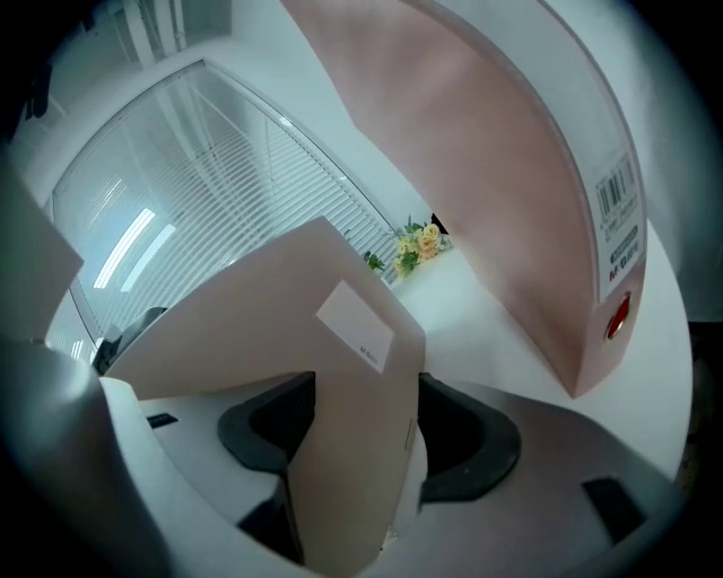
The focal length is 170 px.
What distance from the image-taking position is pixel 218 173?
40.0 centimetres

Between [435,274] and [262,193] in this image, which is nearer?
[435,274]

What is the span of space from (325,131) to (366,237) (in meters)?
0.44

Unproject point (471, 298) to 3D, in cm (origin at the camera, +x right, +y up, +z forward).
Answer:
(17.8, -1.6, 25.1)

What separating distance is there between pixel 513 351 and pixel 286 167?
2.434ft

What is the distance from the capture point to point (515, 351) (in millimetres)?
140

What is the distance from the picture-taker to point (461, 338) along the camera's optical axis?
211mm

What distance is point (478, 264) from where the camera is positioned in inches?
7.85

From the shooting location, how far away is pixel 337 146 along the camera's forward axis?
50.8 centimetres

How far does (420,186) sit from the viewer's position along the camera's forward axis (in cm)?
18.2

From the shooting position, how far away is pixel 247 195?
0.44 metres

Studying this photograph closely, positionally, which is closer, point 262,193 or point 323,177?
point 262,193

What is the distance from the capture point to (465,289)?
0.913 ft

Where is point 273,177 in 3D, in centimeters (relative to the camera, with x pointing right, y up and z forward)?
(-29.7, 37.4, 47.8)

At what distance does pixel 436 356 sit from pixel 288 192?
607mm

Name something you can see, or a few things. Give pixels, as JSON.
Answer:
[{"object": "beige binder", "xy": [339, 373]}]

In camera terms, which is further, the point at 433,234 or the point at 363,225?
the point at 363,225

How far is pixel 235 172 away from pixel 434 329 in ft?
2.37
